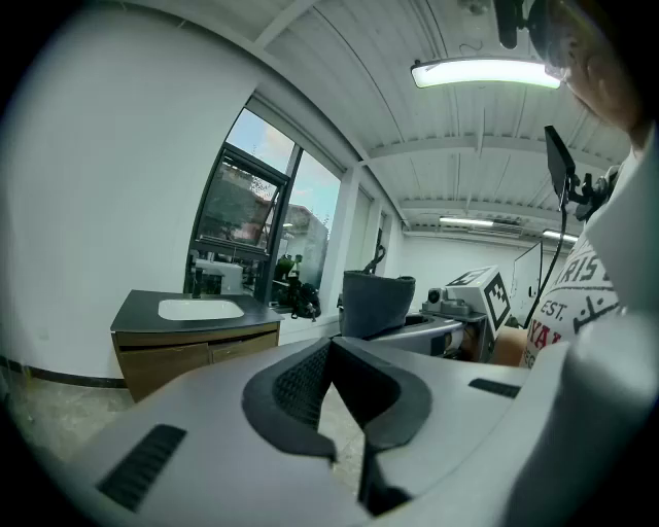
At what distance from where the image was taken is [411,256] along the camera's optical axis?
13.239 ft

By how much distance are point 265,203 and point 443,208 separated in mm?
3416

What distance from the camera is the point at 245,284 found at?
5.142 ft

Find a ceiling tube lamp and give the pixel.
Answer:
(485,72)

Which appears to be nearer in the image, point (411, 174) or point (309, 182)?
point (309, 182)

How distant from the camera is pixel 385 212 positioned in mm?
3424

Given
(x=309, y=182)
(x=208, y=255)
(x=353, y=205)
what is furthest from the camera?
(x=353, y=205)

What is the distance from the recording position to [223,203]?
1201mm

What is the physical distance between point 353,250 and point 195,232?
7.438ft

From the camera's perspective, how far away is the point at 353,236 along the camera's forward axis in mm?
2659

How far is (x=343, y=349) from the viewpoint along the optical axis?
0.304 feet

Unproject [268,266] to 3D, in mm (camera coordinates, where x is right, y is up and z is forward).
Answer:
(-662, -53, 1596)

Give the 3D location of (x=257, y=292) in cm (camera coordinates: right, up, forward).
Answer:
(-81.2, -35.8, 164.0)

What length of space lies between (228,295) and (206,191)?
0.870m

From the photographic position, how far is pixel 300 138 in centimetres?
155.6

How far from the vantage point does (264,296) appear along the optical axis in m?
1.574

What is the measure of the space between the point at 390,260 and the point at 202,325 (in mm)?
3797

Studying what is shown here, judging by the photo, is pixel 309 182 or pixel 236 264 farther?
pixel 309 182
